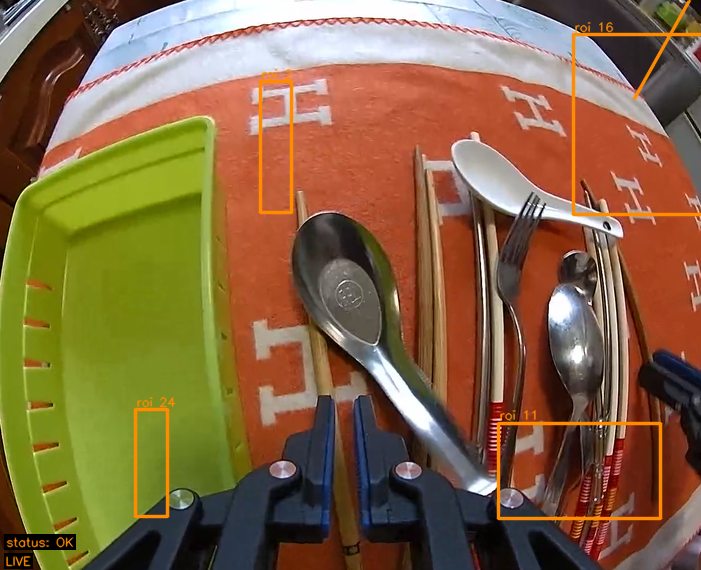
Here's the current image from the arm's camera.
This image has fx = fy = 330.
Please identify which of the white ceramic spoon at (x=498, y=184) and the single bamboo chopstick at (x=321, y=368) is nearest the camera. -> the single bamboo chopstick
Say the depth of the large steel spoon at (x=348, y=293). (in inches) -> about 5 inches
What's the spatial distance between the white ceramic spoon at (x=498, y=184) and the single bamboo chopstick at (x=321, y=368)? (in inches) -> about 5 inches
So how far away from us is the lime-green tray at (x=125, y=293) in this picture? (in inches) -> about 5 inches
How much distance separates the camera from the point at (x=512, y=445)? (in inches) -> about 5 inches
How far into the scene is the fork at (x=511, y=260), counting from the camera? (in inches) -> about 6 inches
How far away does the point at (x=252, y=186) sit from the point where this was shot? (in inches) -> about 6 inches
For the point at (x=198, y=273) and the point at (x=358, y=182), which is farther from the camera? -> the point at (x=358, y=182)
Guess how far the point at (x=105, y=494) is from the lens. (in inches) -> about 4 inches
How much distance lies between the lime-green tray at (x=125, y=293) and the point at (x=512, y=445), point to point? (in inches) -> about 8 inches
